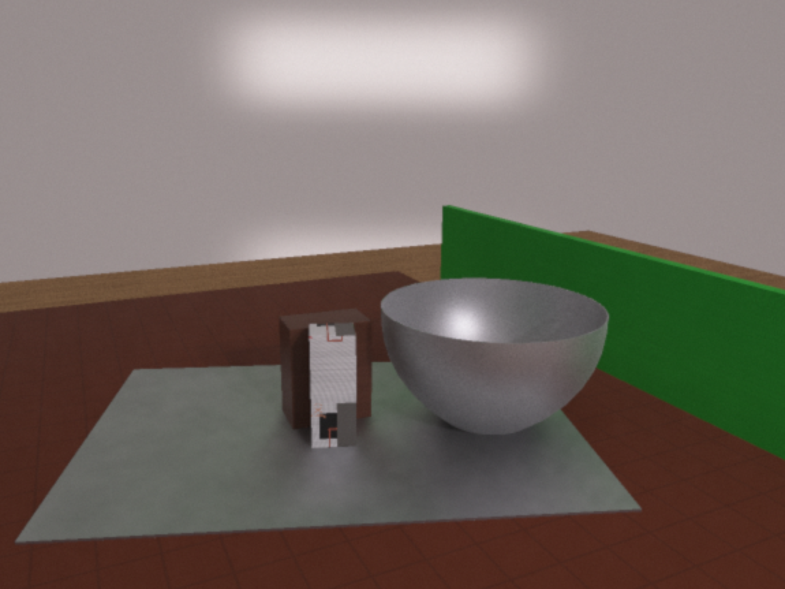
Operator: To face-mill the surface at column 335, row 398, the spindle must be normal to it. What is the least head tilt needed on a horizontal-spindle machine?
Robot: 0 degrees
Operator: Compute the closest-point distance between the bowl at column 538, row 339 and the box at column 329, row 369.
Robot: 4 centimetres
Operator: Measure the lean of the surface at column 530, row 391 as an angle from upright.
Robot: 19 degrees
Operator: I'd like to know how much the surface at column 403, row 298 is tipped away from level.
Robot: 87 degrees
